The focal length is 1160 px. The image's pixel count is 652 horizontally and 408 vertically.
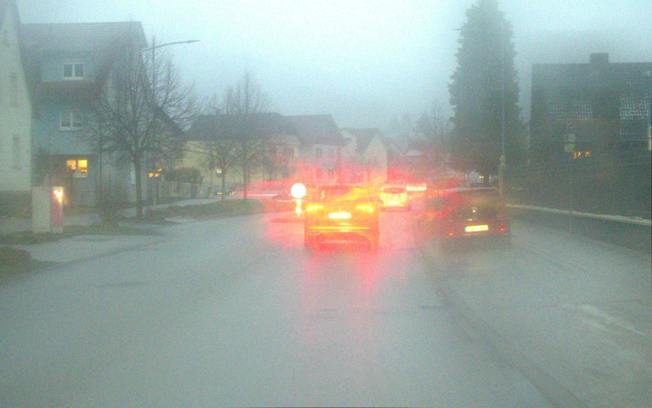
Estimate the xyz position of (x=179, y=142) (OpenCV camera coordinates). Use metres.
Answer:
(-5.95, -2.32, 47.91)

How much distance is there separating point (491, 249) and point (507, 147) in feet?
97.6

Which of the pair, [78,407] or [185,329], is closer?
[78,407]

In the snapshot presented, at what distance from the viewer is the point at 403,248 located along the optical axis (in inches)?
1081

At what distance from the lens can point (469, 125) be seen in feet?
197

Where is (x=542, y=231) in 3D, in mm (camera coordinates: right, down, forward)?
(4940, 699, 26324)

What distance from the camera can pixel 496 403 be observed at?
335 inches

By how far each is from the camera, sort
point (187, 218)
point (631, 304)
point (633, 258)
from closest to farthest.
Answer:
point (631, 304) < point (633, 258) < point (187, 218)

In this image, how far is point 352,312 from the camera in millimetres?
14708

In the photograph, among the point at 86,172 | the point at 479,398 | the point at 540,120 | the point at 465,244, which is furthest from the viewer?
the point at 86,172

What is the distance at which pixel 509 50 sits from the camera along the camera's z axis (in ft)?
195

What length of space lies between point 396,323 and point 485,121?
154ft

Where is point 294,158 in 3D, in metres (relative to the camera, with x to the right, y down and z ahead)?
(-1.23, -1.72, 48.46)

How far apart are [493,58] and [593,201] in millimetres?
28605

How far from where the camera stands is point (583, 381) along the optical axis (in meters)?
9.08

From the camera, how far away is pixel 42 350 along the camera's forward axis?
11.0m

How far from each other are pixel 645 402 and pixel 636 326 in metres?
4.63

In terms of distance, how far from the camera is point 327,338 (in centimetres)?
1208

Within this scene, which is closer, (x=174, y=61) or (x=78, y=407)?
(x=78, y=407)

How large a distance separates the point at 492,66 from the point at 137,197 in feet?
89.2

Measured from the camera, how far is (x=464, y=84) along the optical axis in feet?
198

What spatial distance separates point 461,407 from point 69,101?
5858cm

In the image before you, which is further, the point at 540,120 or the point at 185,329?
the point at 540,120
